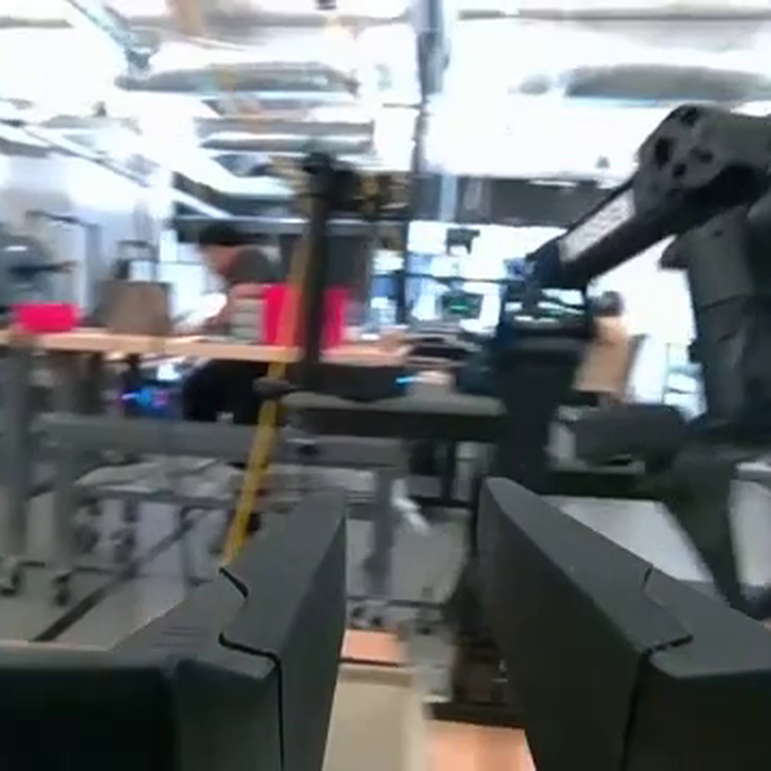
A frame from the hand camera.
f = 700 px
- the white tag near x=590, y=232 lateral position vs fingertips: right: 6.0 in
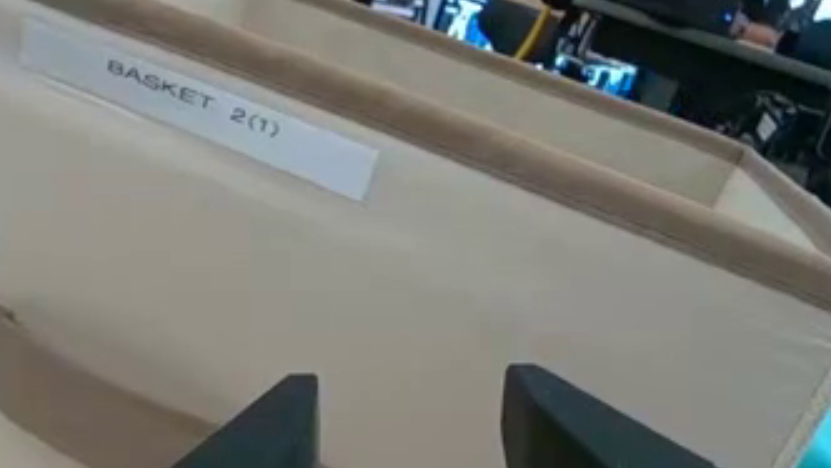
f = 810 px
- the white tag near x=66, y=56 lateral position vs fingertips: left: 3.0 in
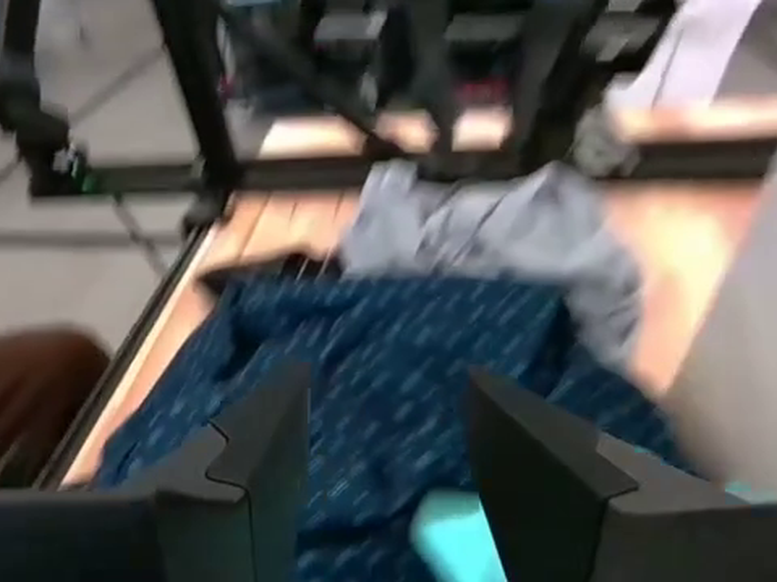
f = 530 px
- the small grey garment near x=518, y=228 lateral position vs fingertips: right: 4.8 in
